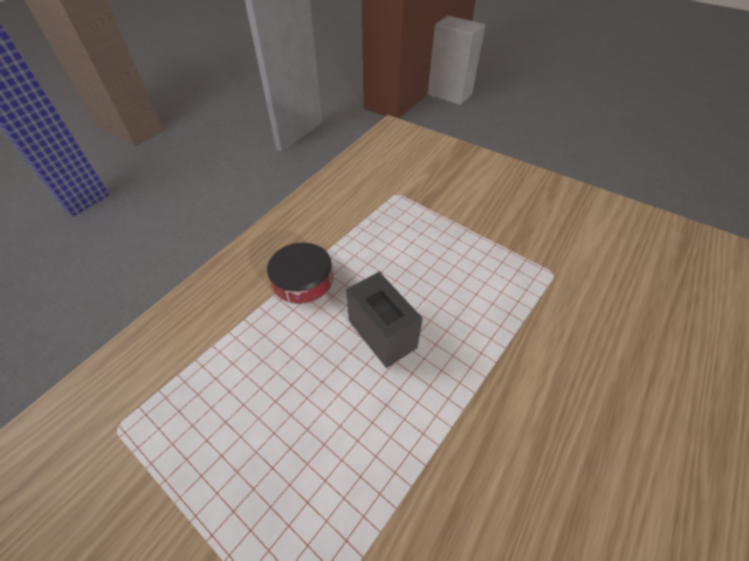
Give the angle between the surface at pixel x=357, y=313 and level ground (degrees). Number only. 89
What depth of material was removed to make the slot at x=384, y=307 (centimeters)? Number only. 1.2
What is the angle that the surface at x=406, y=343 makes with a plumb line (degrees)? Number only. 0
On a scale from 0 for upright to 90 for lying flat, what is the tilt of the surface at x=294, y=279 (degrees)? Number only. 90
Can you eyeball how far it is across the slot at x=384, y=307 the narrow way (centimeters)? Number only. 2.4
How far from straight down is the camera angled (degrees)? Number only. 39
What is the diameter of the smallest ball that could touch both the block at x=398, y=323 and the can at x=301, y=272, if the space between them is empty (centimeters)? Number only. 5.0
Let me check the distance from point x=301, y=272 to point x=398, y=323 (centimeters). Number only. 15.6
